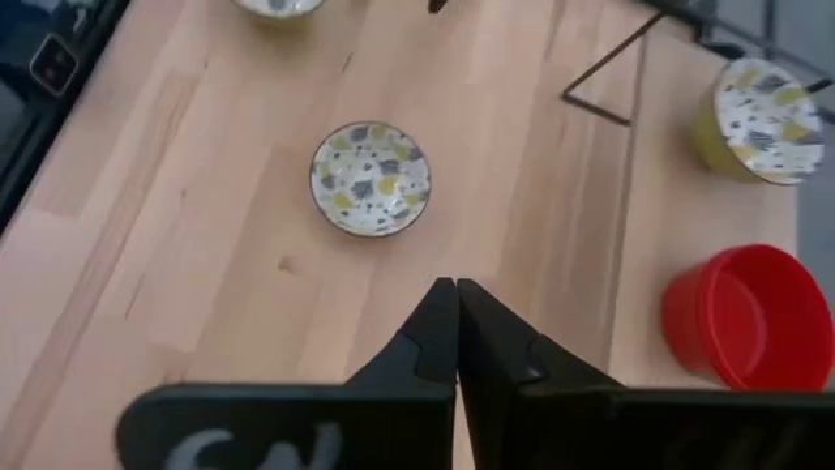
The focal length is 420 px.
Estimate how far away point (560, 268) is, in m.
0.514
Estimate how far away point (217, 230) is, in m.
0.427
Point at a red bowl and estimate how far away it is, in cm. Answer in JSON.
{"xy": [746, 320], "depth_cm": 36.4}
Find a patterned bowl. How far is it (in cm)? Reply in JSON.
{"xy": [369, 169], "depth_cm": 46.6}
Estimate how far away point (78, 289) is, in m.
0.388
